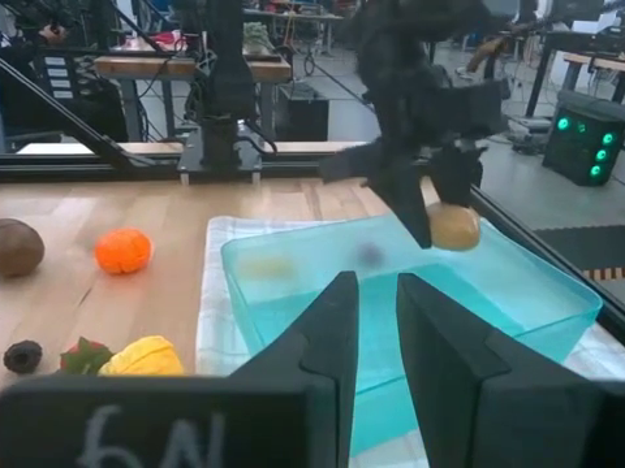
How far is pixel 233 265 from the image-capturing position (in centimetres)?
36.1

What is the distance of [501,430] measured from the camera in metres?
0.054

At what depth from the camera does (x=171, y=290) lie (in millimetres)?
419

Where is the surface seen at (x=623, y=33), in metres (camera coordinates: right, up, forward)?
(2.219, 1.437, 2.850)

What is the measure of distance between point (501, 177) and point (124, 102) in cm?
237.8

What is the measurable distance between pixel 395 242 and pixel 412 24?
0.686 ft

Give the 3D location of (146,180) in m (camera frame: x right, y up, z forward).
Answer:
(-0.250, 0.082, 0.647)

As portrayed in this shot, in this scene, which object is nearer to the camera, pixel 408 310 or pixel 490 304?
pixel 408 310

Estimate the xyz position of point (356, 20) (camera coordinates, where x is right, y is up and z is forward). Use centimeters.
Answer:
(3.9, 19.2, 37.1)

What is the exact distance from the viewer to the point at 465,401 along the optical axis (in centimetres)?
6.6

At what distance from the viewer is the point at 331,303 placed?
0.283 feet

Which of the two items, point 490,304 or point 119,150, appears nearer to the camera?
point 490,304

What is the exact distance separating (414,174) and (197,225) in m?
0.297

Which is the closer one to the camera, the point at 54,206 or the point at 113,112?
the point at 54,206

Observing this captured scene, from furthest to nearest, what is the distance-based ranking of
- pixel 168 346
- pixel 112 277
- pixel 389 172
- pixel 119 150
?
pixel 119 150
pixel 112 277
pixel 389 172
pixel 168 346

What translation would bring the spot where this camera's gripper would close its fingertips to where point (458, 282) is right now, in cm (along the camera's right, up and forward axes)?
(13.9, -3.4, 32.9)

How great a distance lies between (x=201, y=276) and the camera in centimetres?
44.0

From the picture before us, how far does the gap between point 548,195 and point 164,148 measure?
2.587 metres

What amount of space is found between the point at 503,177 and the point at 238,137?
2.653 meters

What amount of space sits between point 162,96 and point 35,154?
2.176 metres

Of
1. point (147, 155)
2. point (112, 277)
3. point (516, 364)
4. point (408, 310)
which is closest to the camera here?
point (516, 364)

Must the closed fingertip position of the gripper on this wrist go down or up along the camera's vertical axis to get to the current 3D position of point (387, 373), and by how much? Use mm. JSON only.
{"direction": "down", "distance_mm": 93}

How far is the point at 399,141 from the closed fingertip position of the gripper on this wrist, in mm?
268

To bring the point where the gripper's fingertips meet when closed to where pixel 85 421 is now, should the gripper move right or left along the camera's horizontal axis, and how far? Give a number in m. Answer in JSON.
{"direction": "left", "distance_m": 0.035}

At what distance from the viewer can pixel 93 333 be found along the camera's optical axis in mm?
362

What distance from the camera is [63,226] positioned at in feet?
1.697

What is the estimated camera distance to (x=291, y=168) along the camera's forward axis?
67.6 cm
